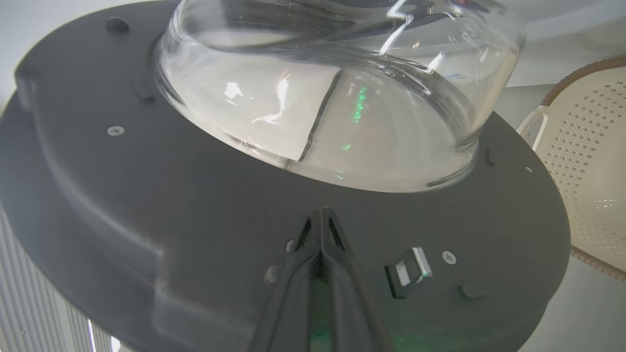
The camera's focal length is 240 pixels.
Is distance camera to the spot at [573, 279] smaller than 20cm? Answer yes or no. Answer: No.
